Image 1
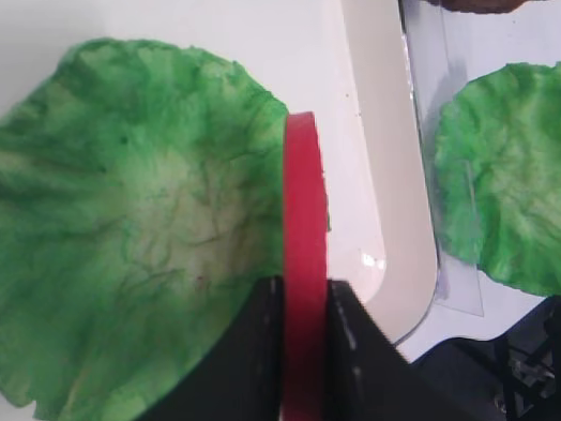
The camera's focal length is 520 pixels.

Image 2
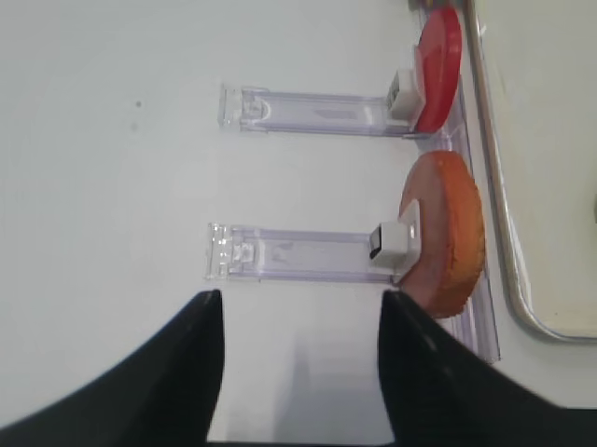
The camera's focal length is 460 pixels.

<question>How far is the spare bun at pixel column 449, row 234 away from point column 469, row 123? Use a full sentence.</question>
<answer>The vector from the spare bun at pixel column 449, row 234 to point column 469, row 123 has a length of 16.6 cm.</answer>
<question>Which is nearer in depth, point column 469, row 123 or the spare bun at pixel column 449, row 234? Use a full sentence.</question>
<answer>Weighing point column 469, row 123 against the spare bun at pixel column 449, row 234 for camera distance, the nearer is the spare bun at pixel column 449, row 234.</answer>
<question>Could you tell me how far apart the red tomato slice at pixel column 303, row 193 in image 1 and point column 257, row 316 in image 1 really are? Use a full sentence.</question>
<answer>Measured point to point, the red tomato slice at pixel column 303, row 193 in image 1 and point column 257, row 316 in image 1 are 2.6 cm apart.</answer>
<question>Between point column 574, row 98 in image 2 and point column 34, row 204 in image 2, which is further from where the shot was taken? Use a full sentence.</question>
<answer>Out of point column 34, row 204 in image 2 and point column 574, row 98 in image 2, the one further from the camera is point column 574, row 98 in image 2.</answer>
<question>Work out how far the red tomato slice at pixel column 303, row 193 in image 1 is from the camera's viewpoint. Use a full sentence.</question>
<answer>Judging by eye, the red tomato slice at pixel column 303, row 193 in image 1 is 10.6 cm from the camera.</answer>
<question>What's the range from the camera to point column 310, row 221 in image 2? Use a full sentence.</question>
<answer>In camera coordinates, point column 310, row 221 in image 2 has a depth of 31.9 cm.</answer>
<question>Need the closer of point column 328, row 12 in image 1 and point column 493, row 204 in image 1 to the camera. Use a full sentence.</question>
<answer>Measured from the camera, the closer of point column 328, row 12 in image 1 and point column 493, row 204 in image 1 is point column 328, row 12 in image 1.</answer>
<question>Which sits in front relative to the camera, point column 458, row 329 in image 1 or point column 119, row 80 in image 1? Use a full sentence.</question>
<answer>Comparing point column 458, row 329 in image 1 and point column 119, row 80 in image 1, the smaller distance from the camera belongs to point column 119, row 80 in image 1.</answer>
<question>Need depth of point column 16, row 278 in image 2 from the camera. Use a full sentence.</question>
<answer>The z-distance from the camera to point column 16, row 278 in image 2 is 29.2 cm.</answer>
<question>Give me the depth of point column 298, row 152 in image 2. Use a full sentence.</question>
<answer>The scene depth at point column 298, row 152 in image 2 is 33.9 cm.</answer>
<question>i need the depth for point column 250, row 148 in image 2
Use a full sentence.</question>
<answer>Judging by eye, point column 250, row 148 in image 2 is 33.8 cm from the camera.</answer>
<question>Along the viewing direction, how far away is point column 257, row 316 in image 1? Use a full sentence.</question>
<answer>The estimated depth of point column 257, row 316 in image 1 from the camera is 9.8 cm.</answer>
